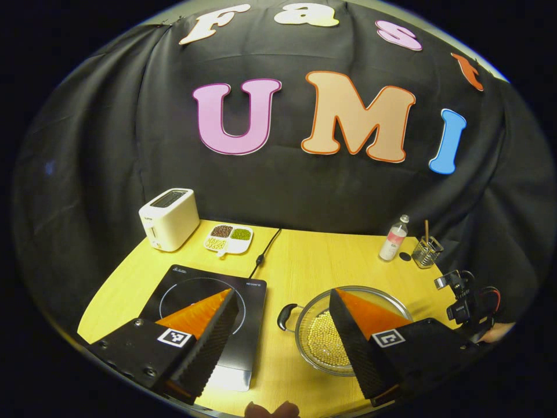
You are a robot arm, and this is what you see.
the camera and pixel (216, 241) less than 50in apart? Yes.
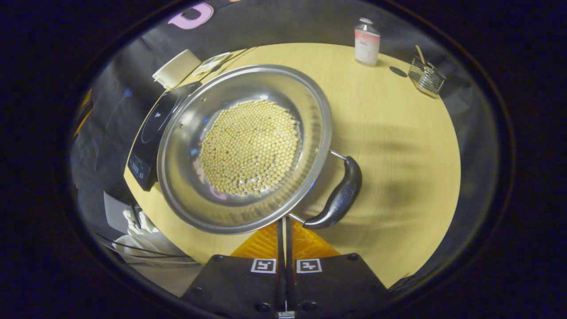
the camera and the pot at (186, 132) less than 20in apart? Yes.
